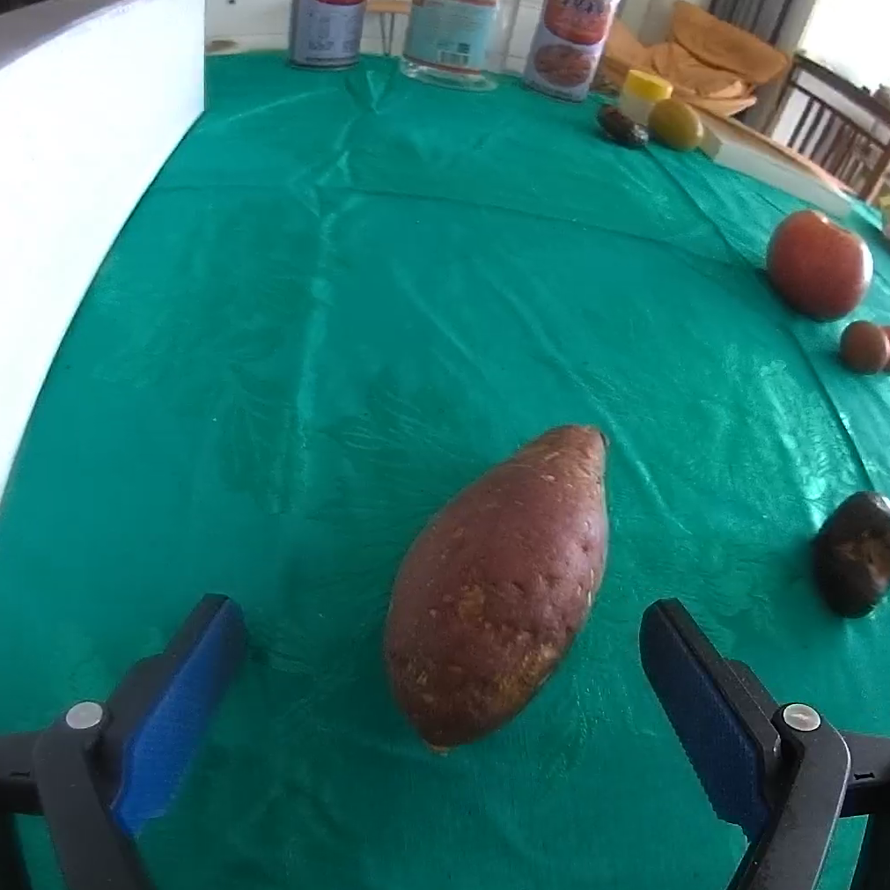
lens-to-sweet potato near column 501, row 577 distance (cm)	10
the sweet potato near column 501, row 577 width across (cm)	4
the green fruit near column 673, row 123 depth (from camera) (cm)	38
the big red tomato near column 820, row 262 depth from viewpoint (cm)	23
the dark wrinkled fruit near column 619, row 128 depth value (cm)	35
